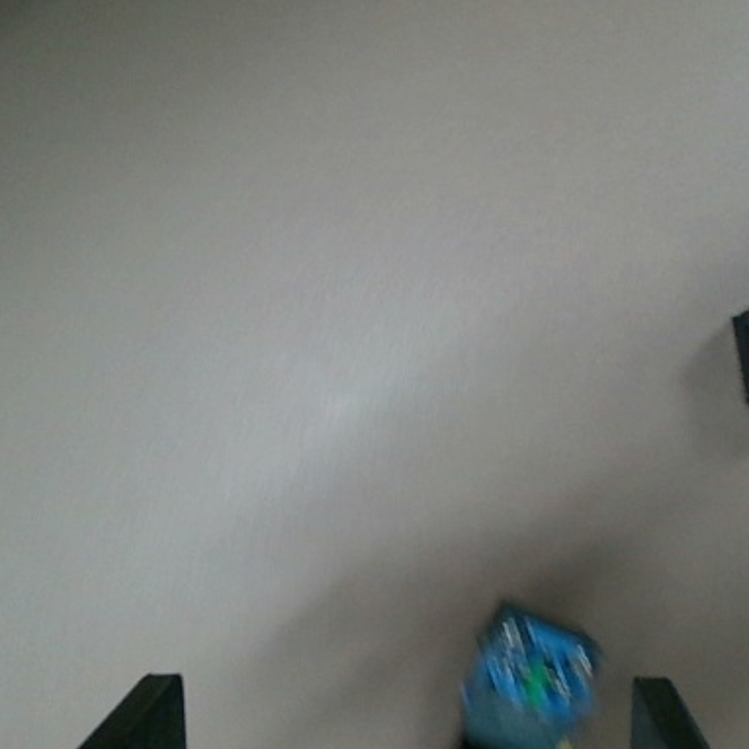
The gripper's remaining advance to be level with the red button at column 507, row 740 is 68 mm.
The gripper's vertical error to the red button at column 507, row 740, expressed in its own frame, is 48 mm down.
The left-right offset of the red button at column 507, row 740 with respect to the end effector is 26 mm to the right.
